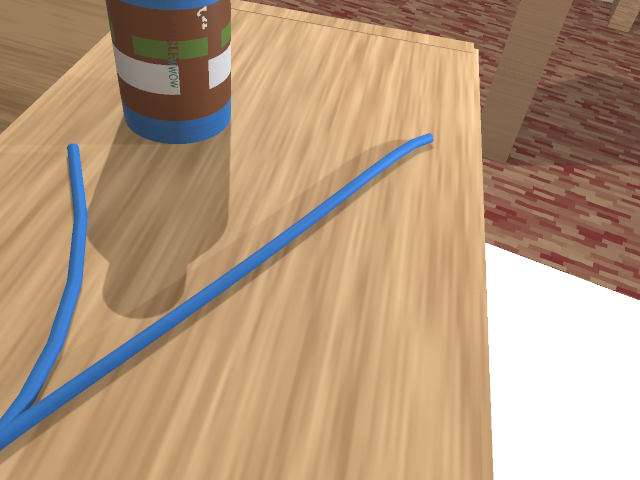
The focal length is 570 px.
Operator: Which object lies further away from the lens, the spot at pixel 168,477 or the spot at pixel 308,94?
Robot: The spot at pixel 308,94 is farther.
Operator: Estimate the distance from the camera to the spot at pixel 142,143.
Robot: That's 31.3cm.
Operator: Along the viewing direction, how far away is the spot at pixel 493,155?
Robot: 180.5cm from the camera.
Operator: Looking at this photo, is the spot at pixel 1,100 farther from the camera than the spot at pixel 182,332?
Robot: yes
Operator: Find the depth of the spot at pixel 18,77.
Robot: 56.5cm, roughly.
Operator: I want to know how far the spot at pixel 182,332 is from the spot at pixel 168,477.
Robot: It's about 5.8cm.
